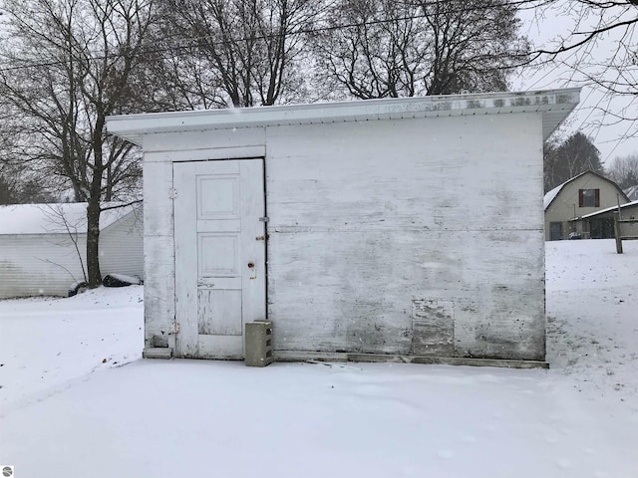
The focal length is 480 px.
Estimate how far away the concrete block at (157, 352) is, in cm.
586.7
